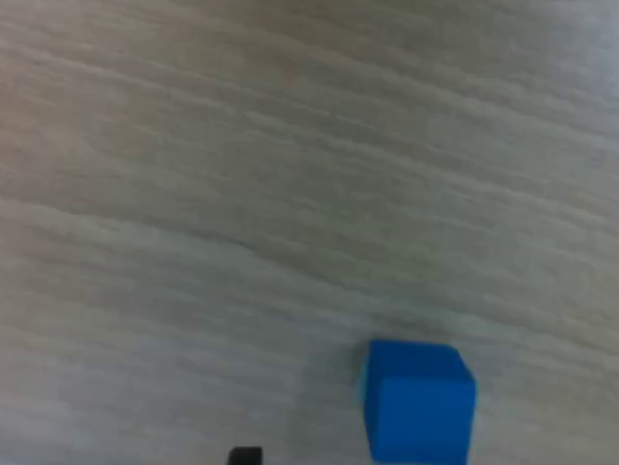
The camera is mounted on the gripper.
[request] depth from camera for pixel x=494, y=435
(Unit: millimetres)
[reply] 199 millimetres.
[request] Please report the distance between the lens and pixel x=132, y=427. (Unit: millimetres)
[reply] 196 millimetres.
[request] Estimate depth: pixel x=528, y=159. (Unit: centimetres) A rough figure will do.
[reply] 18 centimetres.
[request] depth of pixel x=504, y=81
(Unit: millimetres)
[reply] 176 millimetres.
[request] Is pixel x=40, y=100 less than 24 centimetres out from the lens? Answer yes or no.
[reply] Yes.
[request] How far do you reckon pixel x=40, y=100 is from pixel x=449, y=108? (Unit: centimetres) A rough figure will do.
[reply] 11 centimetres.
